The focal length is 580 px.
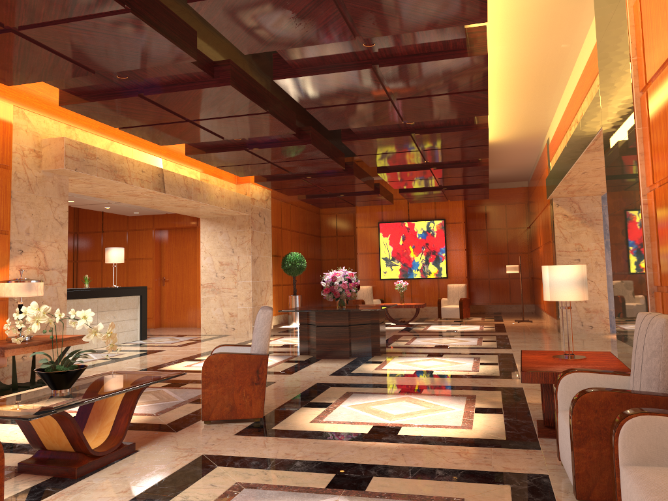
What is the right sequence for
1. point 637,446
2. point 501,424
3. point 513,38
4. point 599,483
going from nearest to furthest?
point 637,446
point 599,483
point 501,424
point 513,38

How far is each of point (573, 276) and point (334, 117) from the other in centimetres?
392

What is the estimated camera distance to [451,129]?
8375 millimetres

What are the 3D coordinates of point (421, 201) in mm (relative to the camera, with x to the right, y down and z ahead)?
(2409, -723, 15991)

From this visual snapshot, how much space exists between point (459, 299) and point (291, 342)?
6151mm

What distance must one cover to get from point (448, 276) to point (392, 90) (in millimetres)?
11140

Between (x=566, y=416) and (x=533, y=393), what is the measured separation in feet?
8.42

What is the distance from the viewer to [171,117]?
7283mm

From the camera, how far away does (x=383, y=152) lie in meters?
9.61

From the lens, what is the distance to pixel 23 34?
190 inches

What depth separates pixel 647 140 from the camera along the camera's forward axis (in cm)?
464

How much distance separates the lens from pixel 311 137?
8.94 metres

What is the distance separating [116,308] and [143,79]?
6.74 meters

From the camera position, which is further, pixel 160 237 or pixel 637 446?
pixel 160 237

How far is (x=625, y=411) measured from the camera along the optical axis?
2622mm

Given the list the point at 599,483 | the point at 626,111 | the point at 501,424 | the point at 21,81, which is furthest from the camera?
the point at 21,81

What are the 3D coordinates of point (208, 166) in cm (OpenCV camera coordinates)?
(-267, -129, 1227)

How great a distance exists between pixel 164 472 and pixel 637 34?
4924mm

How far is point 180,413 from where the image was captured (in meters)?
5.37

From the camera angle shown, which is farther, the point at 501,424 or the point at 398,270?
the point at 398,270

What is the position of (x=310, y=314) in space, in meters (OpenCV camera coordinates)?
(-0.37, 1.39, 9.19)

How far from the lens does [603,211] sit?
1165 cm

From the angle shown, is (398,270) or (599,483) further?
(398,270)
